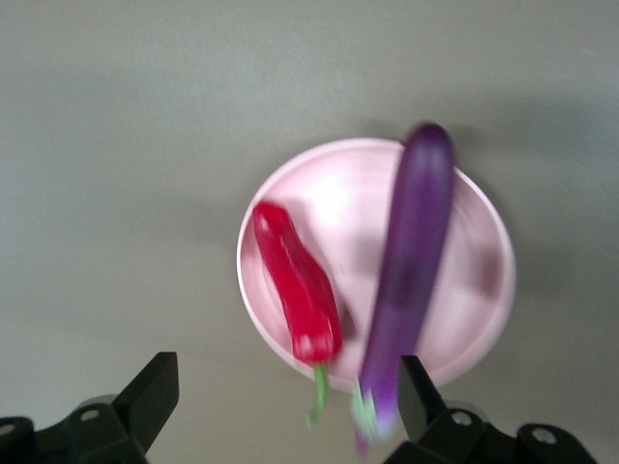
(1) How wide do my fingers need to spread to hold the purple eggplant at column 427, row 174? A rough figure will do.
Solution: Roughly 33 millimetres.
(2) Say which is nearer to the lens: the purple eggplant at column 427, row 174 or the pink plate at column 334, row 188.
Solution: The purple eggplant.
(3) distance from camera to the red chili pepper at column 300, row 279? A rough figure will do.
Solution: Roughly 265 millimetres.
